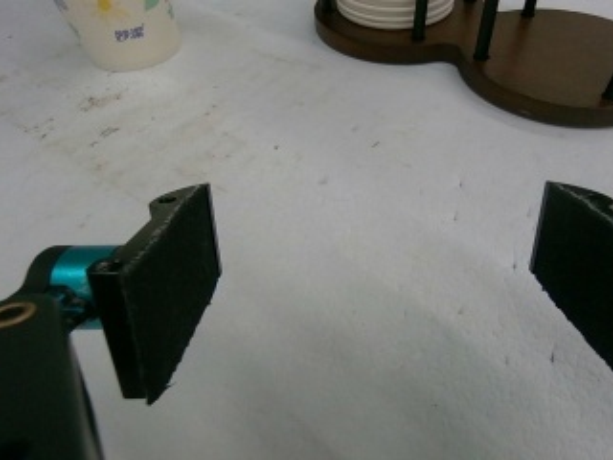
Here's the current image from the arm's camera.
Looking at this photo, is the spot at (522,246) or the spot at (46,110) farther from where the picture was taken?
The spot at (46,110).
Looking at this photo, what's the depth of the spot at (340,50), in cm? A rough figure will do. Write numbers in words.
Twenty-four centimetres.
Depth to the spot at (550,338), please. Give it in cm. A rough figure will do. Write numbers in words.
Twelve centimetres.
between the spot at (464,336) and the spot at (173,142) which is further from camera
The spot at (173,142).
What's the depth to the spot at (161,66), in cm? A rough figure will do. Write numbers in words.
Twenty-five centimetres.
